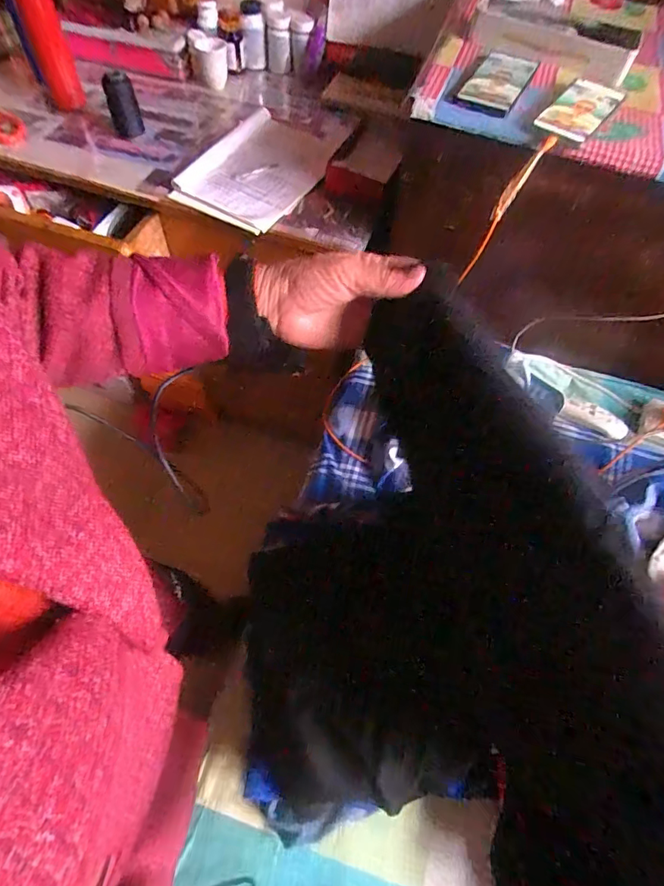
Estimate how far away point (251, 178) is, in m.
0.819
